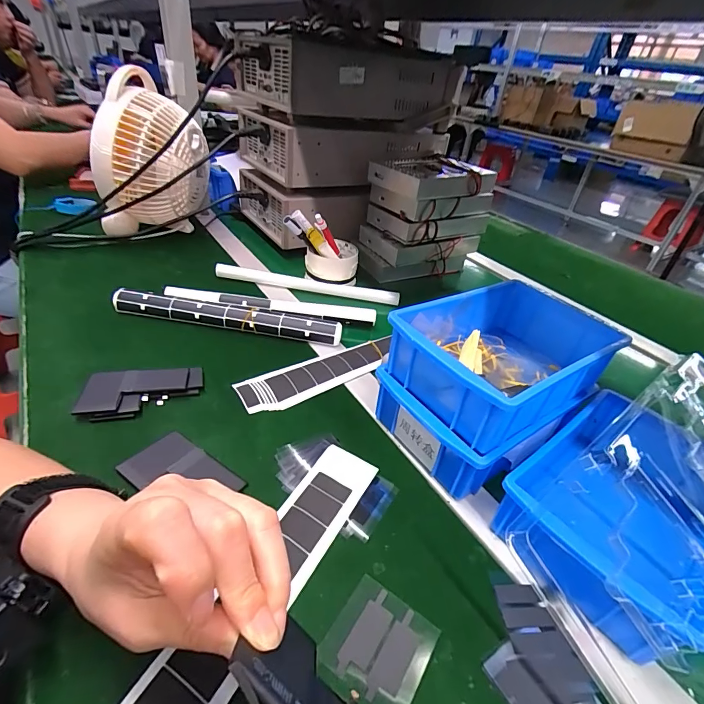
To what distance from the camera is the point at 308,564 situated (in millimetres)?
288

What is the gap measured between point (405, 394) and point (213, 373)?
0.740 ft

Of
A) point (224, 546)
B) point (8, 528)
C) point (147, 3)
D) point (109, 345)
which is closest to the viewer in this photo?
point (224, 546)

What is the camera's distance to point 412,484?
36.1 centimetres

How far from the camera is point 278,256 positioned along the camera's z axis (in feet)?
2.40

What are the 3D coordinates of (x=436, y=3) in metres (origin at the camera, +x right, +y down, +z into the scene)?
(0.149, -0.617, 0.691)

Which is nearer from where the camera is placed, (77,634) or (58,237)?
(77,634)

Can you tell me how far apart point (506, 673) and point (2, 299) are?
122.3cm

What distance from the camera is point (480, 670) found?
249 millimetres

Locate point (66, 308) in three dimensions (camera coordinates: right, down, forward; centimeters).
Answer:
(-37.3, -5.7, 50.9)

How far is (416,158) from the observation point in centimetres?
73.4

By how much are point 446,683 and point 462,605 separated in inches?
1.98

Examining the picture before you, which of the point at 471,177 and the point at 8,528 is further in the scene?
the point at 471,177

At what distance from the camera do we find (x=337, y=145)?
0.66 meters

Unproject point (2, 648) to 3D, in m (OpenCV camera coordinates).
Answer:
(-0.179, 0.152, 0.200)

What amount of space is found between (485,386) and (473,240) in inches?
20.94

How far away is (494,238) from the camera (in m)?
0.97

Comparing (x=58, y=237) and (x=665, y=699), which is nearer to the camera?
(x=665, y=699)

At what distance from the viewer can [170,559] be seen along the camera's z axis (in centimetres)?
12.7

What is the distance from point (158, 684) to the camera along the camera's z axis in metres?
0.22

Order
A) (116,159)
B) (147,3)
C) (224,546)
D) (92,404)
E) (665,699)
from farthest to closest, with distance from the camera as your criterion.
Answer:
(147,3), (116,159), (92,404), (665,699), (224,546)

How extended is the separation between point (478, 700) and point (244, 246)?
0.72 meters

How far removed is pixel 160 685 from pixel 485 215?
0.76 m
